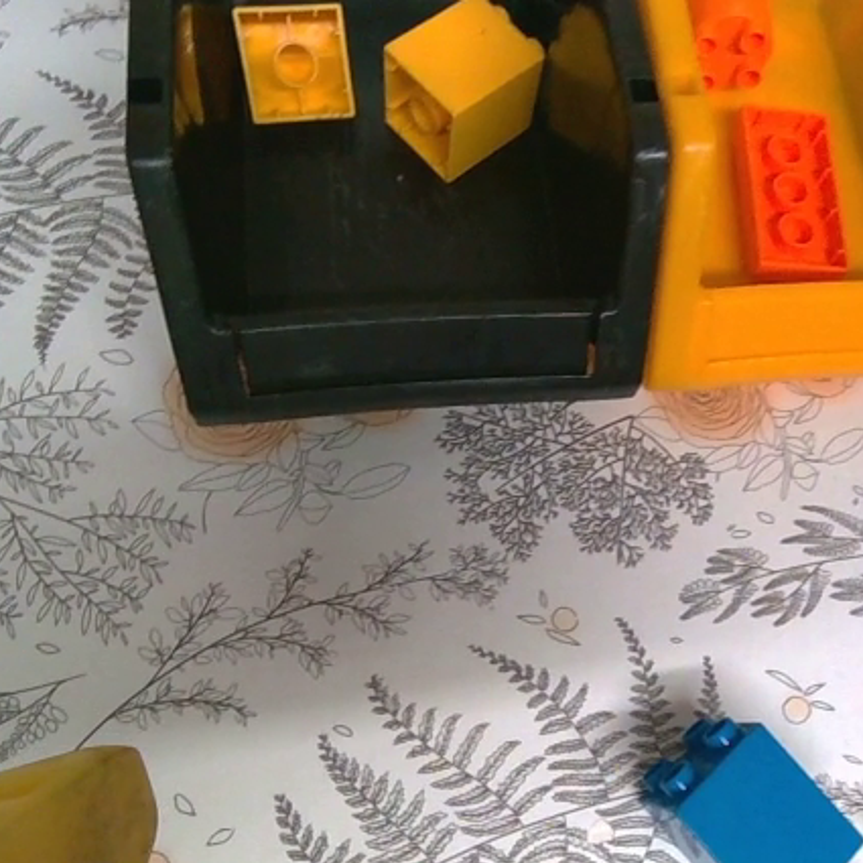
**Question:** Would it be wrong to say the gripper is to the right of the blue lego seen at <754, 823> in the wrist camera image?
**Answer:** yes

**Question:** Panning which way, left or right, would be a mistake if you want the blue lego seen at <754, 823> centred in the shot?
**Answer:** left

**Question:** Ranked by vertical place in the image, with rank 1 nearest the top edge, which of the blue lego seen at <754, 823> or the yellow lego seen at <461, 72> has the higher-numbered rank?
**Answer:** the blue lego

